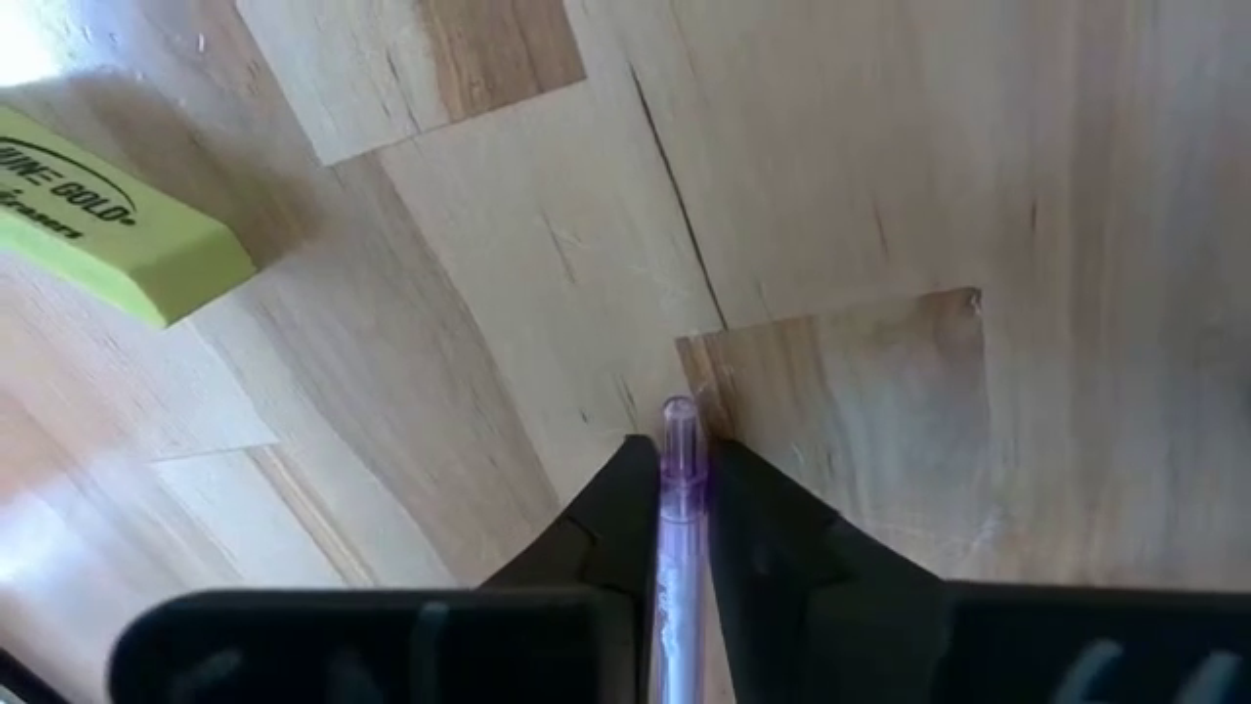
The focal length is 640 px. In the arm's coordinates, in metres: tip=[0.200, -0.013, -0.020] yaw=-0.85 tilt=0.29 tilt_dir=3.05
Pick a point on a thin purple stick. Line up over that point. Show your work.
Thin purple stick: pixel (681, 513)
Where the gripper would land: (688, 467)
Gap right in the picture ≈ 0.000 m
Gap up in the picture ≈ -0.006 m
Picture right, in the arm's axes = (cos(yaw), sin(yaw)) = (cos(-0.85), sin(-0.85)) = (0.660, -0.751)
Picture up, in the arm's axes = (-sin(yaw), cos(yaw)) = (0.751, 0.660)
Move = gap right × picture right + gap up × picture up = 0.000 × (0.660, -0.751) + (-0.006) × (0.751, 0.660) = (-0.005, -0.004) m
Goal = tip + move = (0.200, -0.013) + (-0.005, -0.004) = (0.195, -0.017) m
Length of the move = √((-0.005)² + (-0.004)²) = 0.006 m
Lined up already (within 0.02 m)? 0.006 < 0.02, so yes
